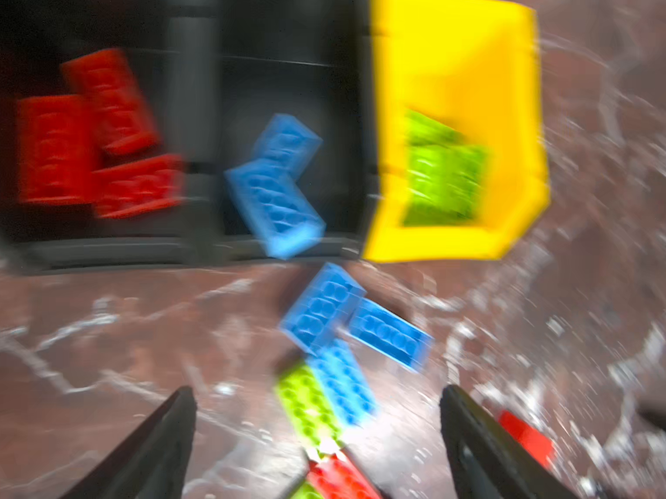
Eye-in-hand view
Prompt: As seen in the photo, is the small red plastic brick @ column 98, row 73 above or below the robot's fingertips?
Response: In the photo, the small red plastic brick @ column 98, row 73 is above the robot's fingertips.

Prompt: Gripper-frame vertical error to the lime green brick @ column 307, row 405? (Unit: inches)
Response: The up/down move of the end effector in its own frame that lines it up with the lime green brick @ column 307, row 405 is 5.1 inches down.

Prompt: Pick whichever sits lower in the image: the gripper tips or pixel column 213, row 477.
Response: In the image, pixel column 213, row 477 appears lower than the gripper tips.

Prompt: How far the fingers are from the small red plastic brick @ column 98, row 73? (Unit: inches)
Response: My estimate: 10.1 inches.

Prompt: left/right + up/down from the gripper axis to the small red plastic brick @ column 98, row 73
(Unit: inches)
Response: Move the gripper 6.3 inches to the left and 3.6 inches up.

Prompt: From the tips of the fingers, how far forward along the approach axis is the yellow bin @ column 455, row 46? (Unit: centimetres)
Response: 22.5 centimetres or so.

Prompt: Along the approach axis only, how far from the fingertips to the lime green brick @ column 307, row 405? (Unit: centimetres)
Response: Still 8.9 centimetres.

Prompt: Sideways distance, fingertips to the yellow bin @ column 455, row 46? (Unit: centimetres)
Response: Something like 11.6 centimetres to the right.

